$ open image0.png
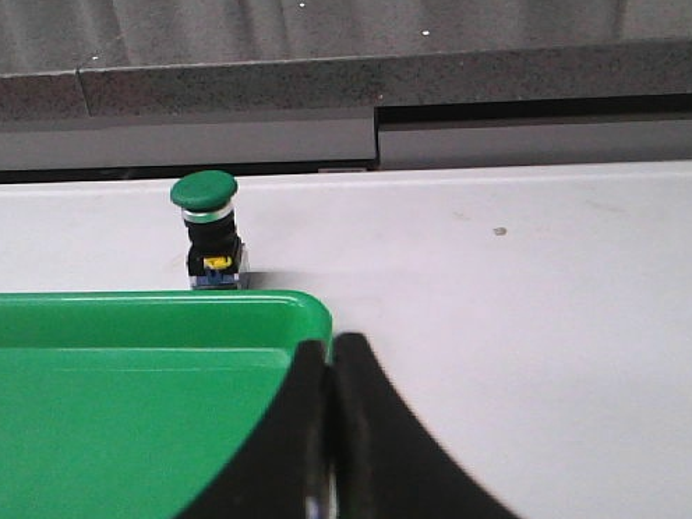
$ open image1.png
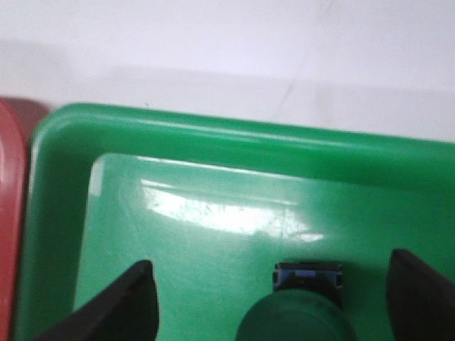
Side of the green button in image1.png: right.
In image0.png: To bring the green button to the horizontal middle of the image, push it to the right.
